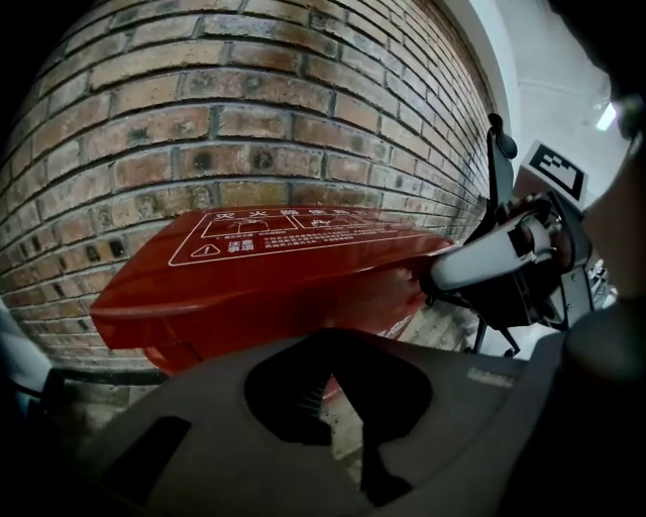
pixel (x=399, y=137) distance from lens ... 30 cm.
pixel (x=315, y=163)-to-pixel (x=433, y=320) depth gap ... 48 cm.
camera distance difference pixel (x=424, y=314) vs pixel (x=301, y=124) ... 57 cm.
